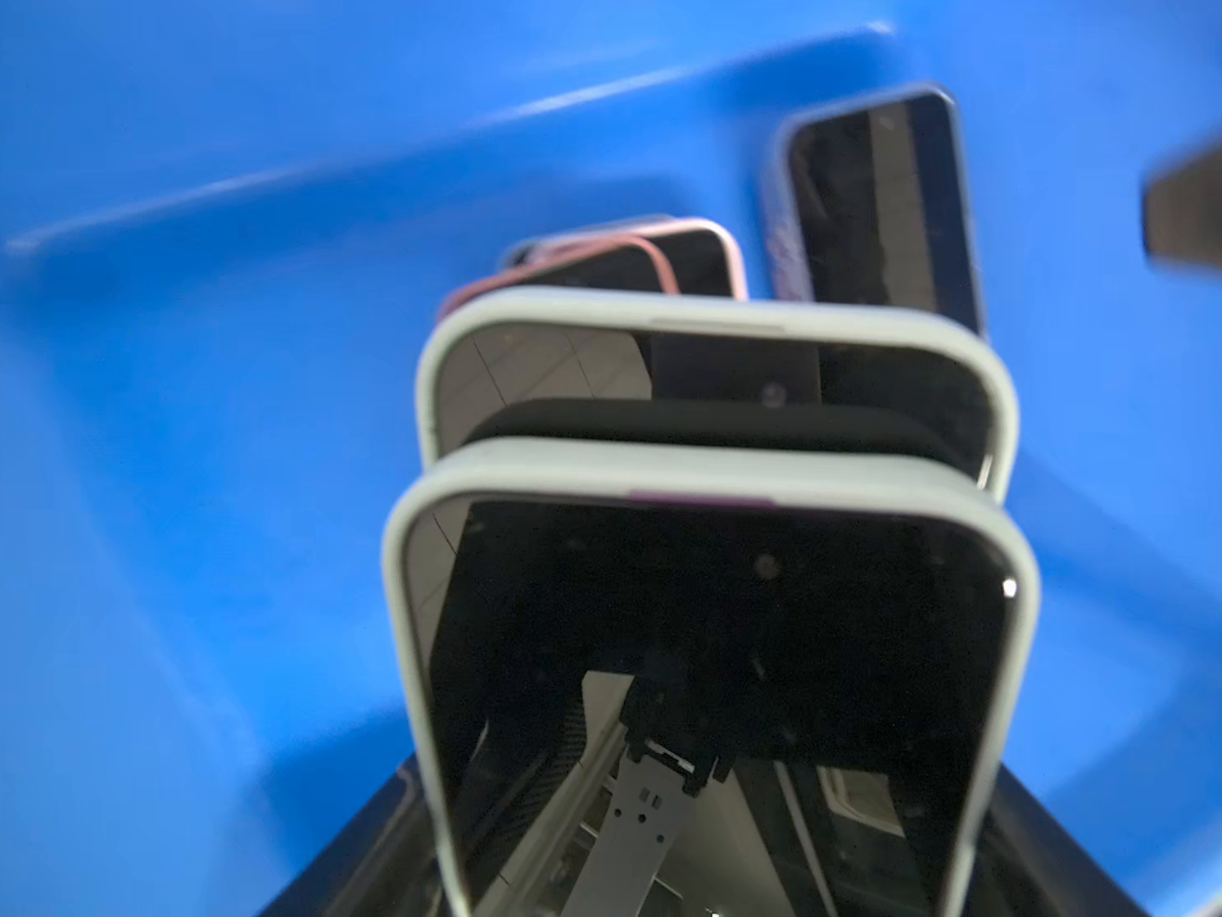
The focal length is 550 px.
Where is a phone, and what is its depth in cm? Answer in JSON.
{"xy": [866, 197], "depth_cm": 19.9}
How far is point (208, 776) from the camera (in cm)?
19.1
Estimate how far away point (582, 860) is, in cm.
7.5
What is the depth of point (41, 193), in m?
0.161
